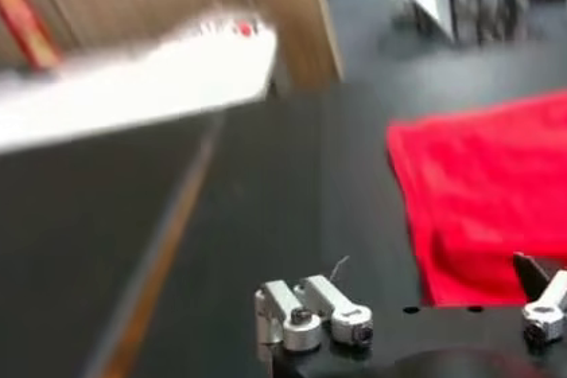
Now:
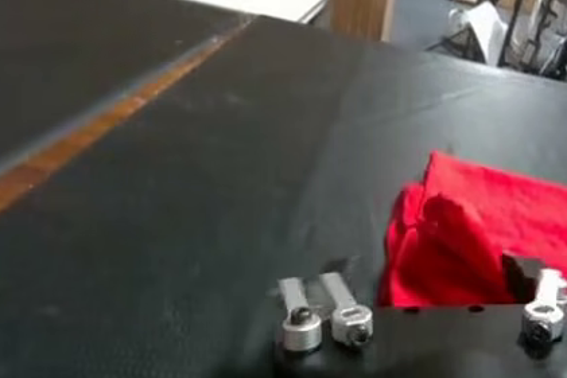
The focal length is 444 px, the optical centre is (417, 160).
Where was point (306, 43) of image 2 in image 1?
[273, 116]
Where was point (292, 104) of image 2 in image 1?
[286, 174]
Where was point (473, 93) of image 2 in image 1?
[420, 98]
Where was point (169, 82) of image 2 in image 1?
[191, 197]
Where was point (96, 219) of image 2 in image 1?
[198, 317]
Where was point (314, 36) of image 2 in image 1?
[277, 107]
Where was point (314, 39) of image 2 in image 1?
[278, 110]
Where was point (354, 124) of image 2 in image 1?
[337, 170]
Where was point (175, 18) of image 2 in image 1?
[167, 138]
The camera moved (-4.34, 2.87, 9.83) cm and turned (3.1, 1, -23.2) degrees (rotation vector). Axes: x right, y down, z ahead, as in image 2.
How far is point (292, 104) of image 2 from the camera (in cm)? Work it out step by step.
Same point in image 1: (286, 174)
Lens distortion: small
Without the rotation = (286, 174) rotated by (-3.1, -1, 23.2) degrees = (278, 143)
Parallax in y = 143 - 104 = 39 px
Pixels from centre = 143 - 160 = -17 px
Depth = (focal length * move down - pixels from centre * move ahead) / parallax = (444 * 2.87 - (-17) * 9.83) / 39 = (1274.28 - (-167.11)) / 39 = 1441.39 / 39 = 37.0 cm
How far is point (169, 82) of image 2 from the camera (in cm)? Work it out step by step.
Same point in image 1: (191, 197)
Lens distortion: small
Without the rotation = (191, 197) rotated by (-3.1, -1, 23.2) degrees = (180, 126)
Parallax in y = 126 - 82 = 44 px
Pixels from centre = 126 - 160 = -34 px
Depth = (focal length * move down - pixels from centre * move ahead) / parallax = (444 * 2.87 - (-34) * 9.83) / 44 = (1274.28 - (-334.22)) / 44 = 1608.5 / 44 = 36.6 cm
